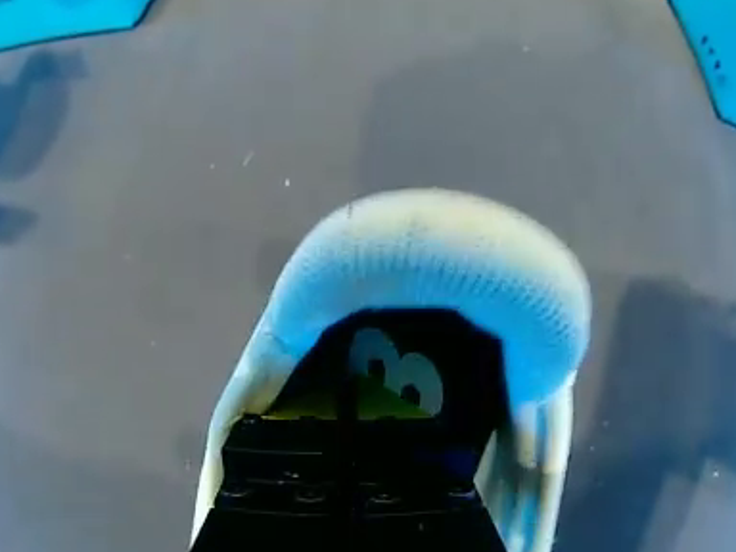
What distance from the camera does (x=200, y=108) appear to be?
173 mm

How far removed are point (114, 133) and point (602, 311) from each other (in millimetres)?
258

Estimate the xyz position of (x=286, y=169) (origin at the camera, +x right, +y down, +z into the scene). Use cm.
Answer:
(-3.6, -4.6, 17.0)

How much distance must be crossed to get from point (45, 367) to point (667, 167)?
0.354 metres

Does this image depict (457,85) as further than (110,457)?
Yes

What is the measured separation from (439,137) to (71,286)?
0.622 ft

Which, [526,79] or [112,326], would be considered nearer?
[112,326]

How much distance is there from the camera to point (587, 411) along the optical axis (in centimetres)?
16.0

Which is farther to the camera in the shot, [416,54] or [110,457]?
[416,54]

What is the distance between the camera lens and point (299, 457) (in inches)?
3.06

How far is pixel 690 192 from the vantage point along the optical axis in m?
0.185

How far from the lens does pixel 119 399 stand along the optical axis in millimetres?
148

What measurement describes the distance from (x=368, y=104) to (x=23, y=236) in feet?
0.640

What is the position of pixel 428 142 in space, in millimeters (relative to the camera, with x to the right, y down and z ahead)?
(28, -60, 177)

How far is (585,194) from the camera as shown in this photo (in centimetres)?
17.8

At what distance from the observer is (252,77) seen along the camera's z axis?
6.99 inches

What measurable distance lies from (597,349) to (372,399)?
0.125m

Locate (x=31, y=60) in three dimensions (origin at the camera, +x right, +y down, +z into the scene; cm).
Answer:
(-23.1, -14.0, 17.4)

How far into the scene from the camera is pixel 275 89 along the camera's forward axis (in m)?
0.177

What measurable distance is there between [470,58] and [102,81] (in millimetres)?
208

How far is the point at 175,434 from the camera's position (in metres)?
0.148
